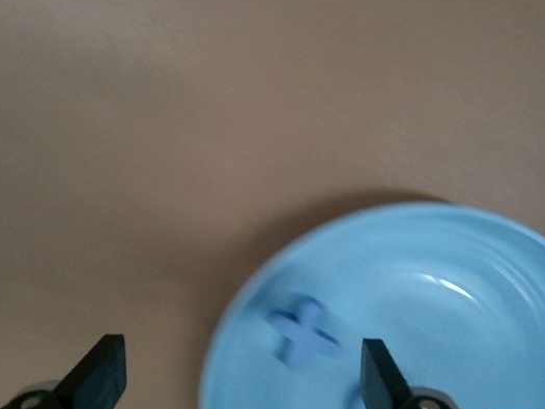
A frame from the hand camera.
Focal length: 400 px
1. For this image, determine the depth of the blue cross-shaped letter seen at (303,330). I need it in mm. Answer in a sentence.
The estimated depth of the blue cross-shaped letter seen at (303,330) from the camera is 203 millimeters.
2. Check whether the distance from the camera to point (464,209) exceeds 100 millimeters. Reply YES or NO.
YES.
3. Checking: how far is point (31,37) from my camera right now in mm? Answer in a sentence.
The distance from the camera to point (31,37) comes out to 183 millimeters.
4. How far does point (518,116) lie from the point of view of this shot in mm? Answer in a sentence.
The distance from the camera to point (518,116) comes out to 197 millimeters.
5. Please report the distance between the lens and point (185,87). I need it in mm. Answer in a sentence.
Point (185,87) is at a depth of 190 millimeters.
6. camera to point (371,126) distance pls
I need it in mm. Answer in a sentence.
The distance between the lens and point (371,126) is 195 millimeters.
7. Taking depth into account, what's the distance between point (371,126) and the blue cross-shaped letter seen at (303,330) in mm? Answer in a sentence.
distance from point (371,126) to the blue cross-shaped letter seen at (303,330) is roughly 107 millimeters
